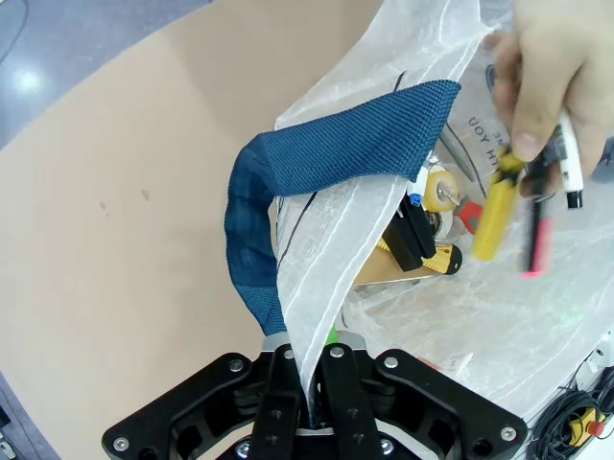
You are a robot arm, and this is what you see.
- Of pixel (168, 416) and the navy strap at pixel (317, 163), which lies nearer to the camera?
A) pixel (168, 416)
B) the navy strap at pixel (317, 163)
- A) pixel (168, 416)
